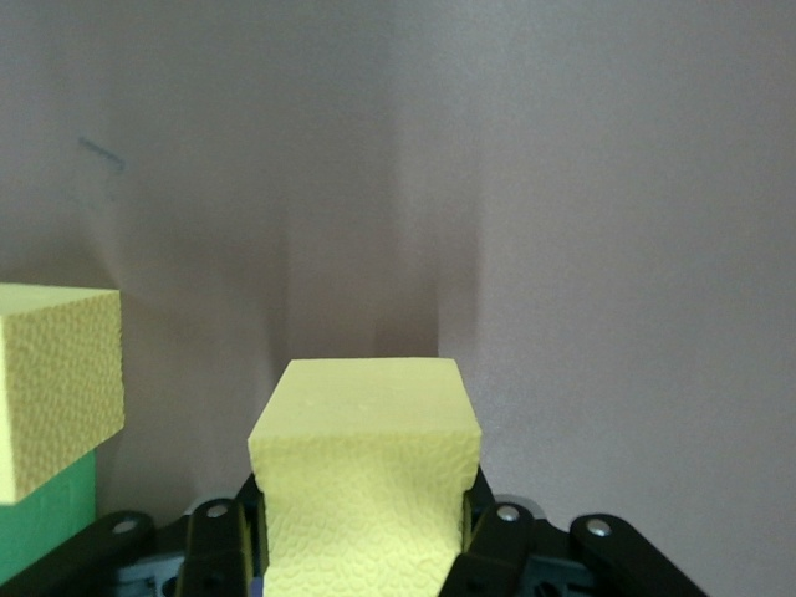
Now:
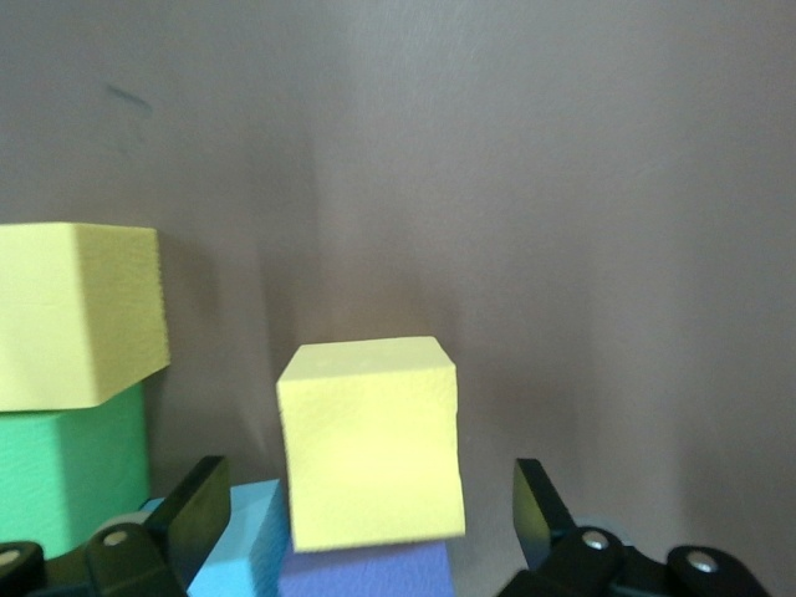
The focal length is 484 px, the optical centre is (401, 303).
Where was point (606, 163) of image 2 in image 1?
[607, 264]
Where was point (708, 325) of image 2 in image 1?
[701, 447]
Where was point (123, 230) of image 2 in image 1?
[75, 302]
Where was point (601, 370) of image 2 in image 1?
[576, 481]
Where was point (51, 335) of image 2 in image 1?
out of view
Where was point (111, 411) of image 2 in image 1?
[51, 481]
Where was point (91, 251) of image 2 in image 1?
[26, 338]
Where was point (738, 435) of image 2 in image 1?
[721, 566]
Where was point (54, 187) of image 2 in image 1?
[19, 237]
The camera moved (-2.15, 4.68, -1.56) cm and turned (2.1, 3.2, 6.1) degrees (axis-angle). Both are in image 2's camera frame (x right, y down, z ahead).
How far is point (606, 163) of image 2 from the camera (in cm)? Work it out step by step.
In image 1: (607, 264)
Lens distortion: small
Corrected for the turn = (607, 264) rotated by (-2.1, -3.2, -6.1) degrees = (571, 263)
Shift in y = 263 - 163 = 100 px
Pixels from centre = 263 - 303 = -40 px
Depth = (focal length * move down - pixels from centre * move ahead) / shift = (484 * 4.68 - (-40) * (-1.56)) / 100 = (2265.12 - 62.4) / 100 = 2202.72 / 100 = 22.0 cm
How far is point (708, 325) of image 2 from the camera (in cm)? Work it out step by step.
In image 1: (701, 447)
Lens distortion: small
Corrected for the turn = (701, 447) rotated by (-2.1, -3.2, -6.1) degrees = (682, 431)
Shift in y = 431 - 325 = 106 px
Pixels from centre = 431 - 303 = 128 px
Depth = (focal length * move down - pixels from centre * move ahead) / shift = (484 * 4.68 - 128 * (-1.56)) / 106 = (2265.12 - (-199.68)) / 106 = 2464.8 / 106 = 23.3 cm
